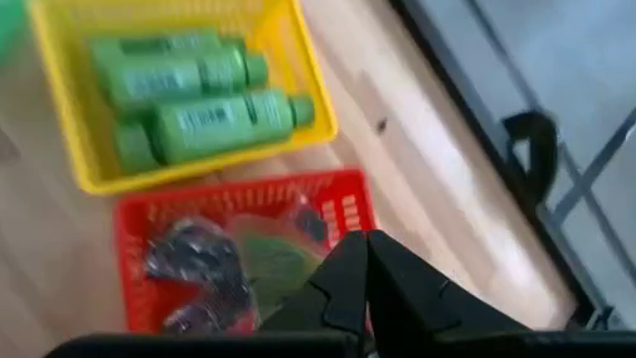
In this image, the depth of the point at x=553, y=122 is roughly 40.8 centimeters.
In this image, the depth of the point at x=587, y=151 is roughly 198.8 centimeters.
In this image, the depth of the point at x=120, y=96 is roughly 23.1 centimeters.
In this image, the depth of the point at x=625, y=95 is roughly 222.8 centimeters.
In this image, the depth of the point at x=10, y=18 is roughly 23.5 centimeters.
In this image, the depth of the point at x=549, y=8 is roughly 205.6 centimeters.
